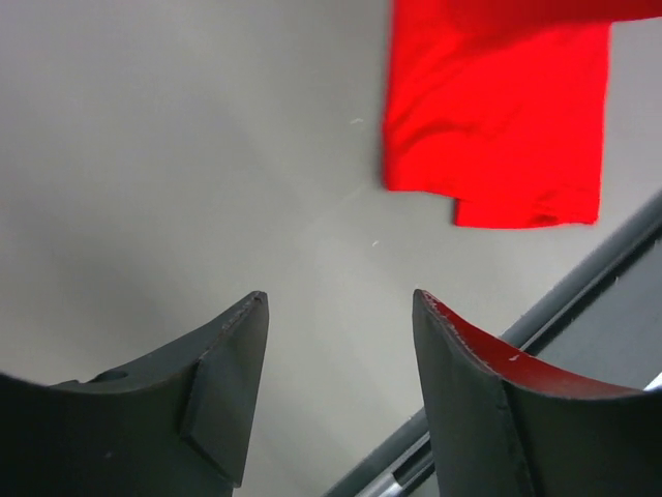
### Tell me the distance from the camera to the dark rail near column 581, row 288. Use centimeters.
37.4

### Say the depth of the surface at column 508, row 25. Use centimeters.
29.4

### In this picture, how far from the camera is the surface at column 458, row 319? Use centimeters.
11.4

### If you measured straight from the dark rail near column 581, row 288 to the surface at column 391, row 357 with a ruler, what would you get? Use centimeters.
19.5

